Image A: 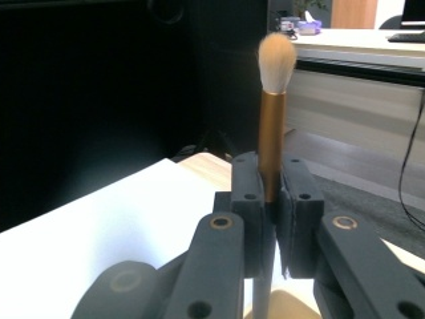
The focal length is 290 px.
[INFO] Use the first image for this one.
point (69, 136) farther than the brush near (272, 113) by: 1043 millimeters
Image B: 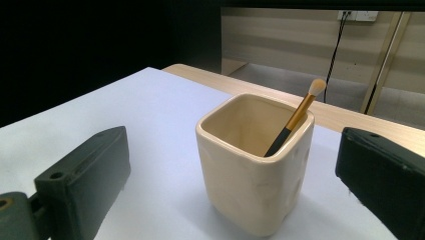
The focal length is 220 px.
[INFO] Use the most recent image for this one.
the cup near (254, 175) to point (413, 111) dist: 1604 millimeters
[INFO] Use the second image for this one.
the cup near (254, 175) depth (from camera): 156 millimeters
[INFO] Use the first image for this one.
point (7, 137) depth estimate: 1003 millimeters
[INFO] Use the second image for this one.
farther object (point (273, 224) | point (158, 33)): Point (158, 33)
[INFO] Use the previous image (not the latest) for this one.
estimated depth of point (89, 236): 470 millimeters
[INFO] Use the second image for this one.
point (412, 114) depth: 1255 millimeters
